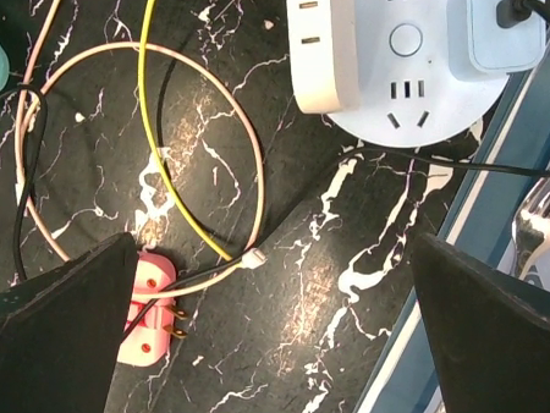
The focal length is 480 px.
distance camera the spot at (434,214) 25.8 cm.
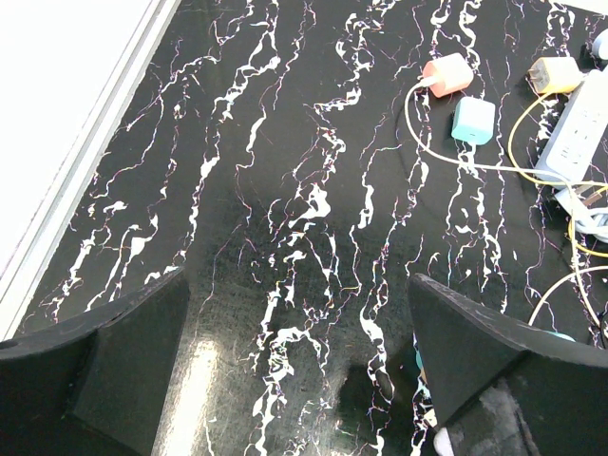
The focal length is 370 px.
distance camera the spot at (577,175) 40.7 cm.
